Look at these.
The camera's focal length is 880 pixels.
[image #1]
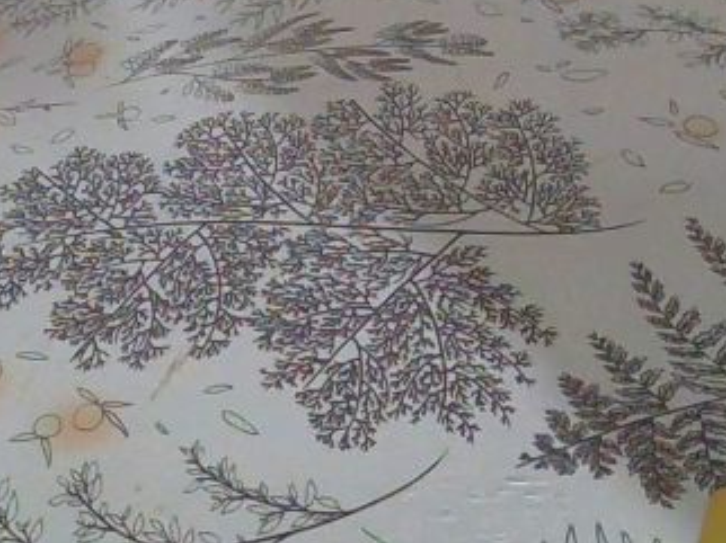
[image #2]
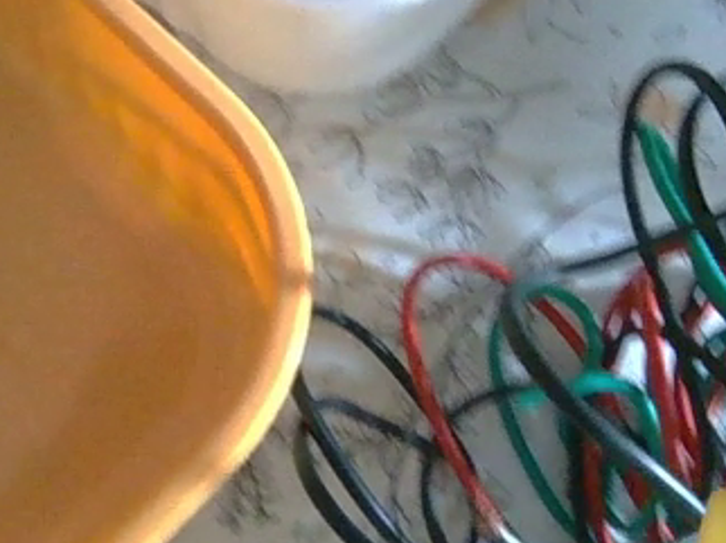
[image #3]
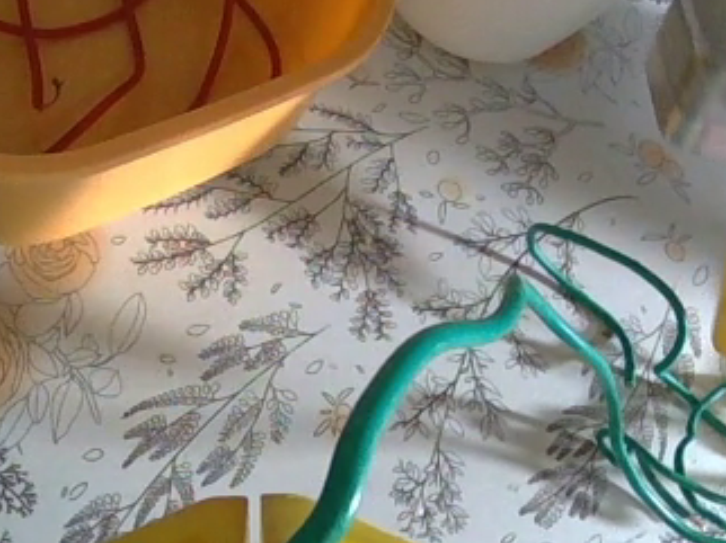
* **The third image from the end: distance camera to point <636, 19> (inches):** 9.8
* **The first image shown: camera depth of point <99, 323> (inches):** 7.8
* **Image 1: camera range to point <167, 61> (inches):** 10.1
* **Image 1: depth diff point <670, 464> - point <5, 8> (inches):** -4.5
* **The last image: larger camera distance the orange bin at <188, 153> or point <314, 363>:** point <314, 363>
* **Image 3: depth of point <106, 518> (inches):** 8.9
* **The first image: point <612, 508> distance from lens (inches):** 6.5
